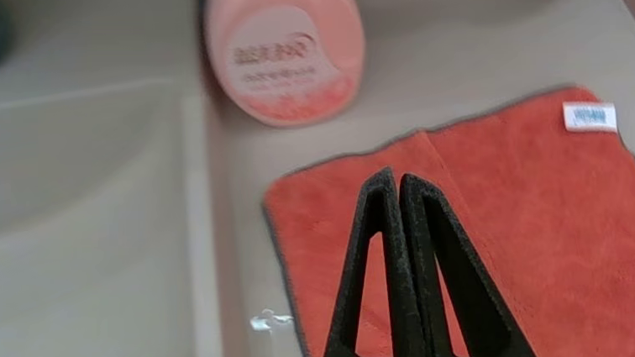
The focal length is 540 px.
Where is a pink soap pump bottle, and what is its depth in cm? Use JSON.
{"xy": [283, 28], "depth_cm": 31.5}
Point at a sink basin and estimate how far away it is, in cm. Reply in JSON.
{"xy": [3, 207], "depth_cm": 41.3}
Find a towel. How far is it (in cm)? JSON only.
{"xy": [634, 314], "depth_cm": 34.7}
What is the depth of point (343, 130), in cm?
41.3
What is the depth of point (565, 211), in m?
0.379
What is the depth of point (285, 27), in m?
0.315
